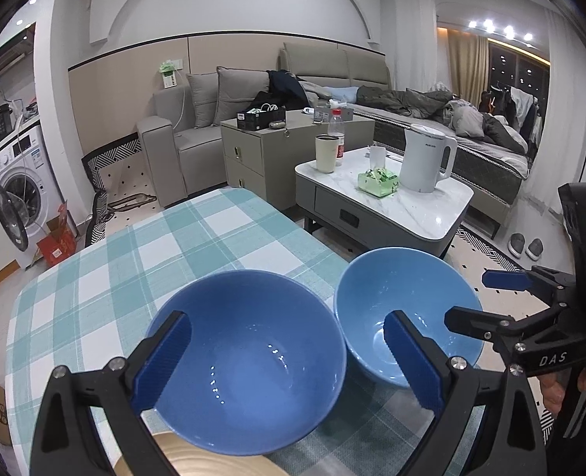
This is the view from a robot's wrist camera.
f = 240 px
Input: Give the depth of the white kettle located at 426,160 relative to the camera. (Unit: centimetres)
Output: Looks like 70.4 centimetres.
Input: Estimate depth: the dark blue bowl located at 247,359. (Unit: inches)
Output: Roughly 8.8 inches.
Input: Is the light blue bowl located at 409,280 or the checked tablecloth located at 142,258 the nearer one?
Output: The nearer one is the light blue bowl.
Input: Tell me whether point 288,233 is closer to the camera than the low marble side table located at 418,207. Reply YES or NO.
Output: YES.
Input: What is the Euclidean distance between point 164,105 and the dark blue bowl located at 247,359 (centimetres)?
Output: ~195.8 centimetres
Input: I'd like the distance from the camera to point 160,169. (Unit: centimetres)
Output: The camera is 119.2 centimetres from point 160,169.
